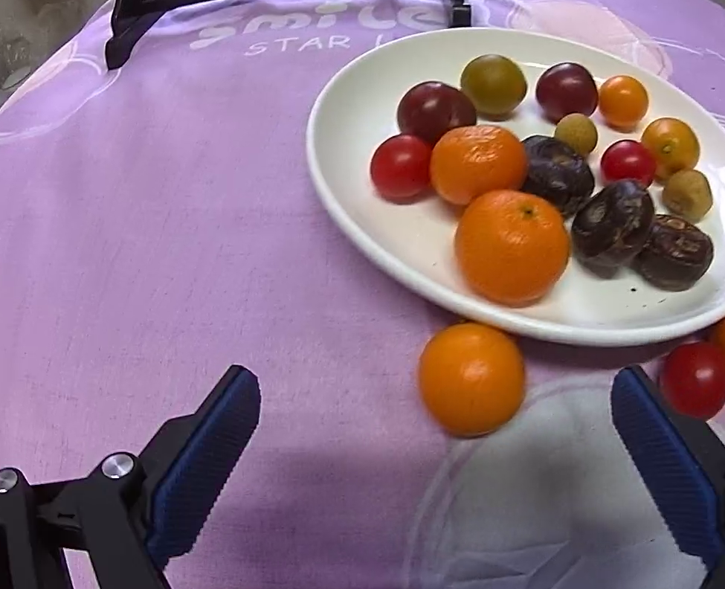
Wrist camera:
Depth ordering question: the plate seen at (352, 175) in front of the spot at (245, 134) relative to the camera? Yes.
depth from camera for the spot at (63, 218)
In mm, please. 235
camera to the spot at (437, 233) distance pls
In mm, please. 206
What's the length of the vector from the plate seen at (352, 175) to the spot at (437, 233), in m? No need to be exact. 0.05
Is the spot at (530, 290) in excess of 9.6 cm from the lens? Yes.
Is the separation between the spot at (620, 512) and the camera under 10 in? Yes.
